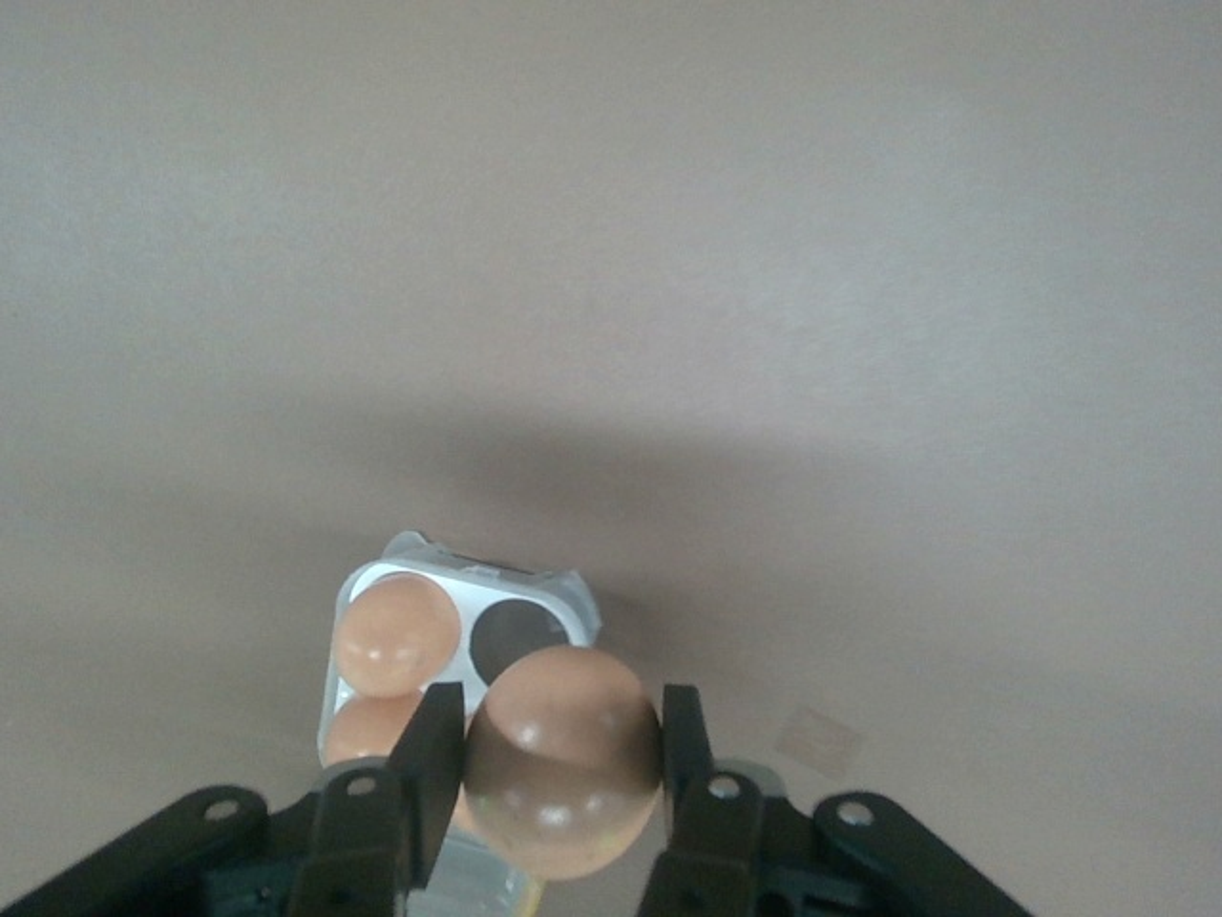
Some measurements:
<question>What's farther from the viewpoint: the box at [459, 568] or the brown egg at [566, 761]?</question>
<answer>box</answer>
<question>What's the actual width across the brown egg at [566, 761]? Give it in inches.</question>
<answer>1.6</answer>
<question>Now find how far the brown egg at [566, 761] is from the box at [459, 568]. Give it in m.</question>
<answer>0.161</answer>
